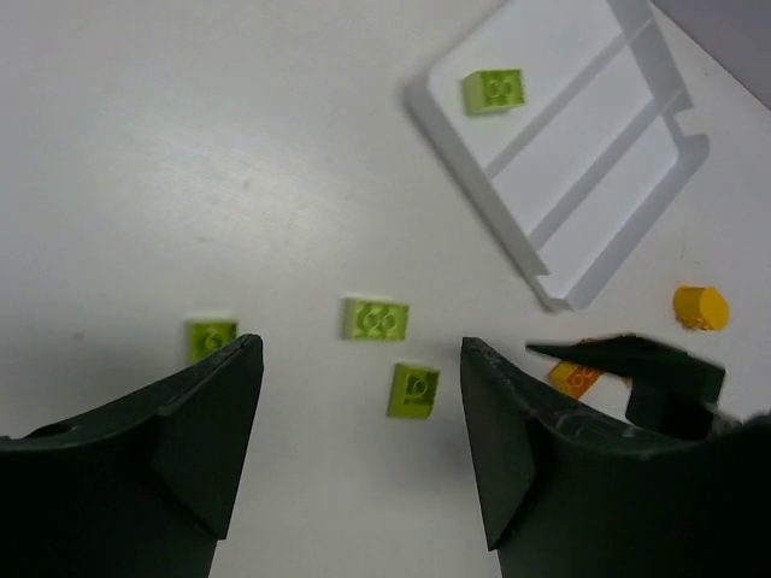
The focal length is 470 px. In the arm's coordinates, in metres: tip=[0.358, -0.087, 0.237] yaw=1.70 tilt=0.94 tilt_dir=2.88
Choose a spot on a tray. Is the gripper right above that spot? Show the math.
Tray: pixel (601, 180)
Spot straight below the gripper: (232, 305)
Error right in the picture ≈ 0.375 m
Error up in the picture ≈ 0.122 m
Picture right, in the arm's axes = (cos(yaw), sin(yaw)) = (cos(1.70), sin(1.70)) = (-0.129, 0.992)
Picture up, in the arm's axes = (-sin(yaw), cos(yaw)) = (-0.992, -0.129)
Move = error right · picture right + error up · picture up = 0.375 · (-0.129, 0.992) + 0.122 · (-0.992, -0.129) = (-0.169, 0.356) m
New position = tip + move = (0.358, -0.087) + (-0.169, 0.356) = (0.189, 0.269) m
Distance to move = √((-0.169)² + 0.356²) = 0.394 m
Lined up (within 0.02 m)? 0.394 ≥ 0.02, so no
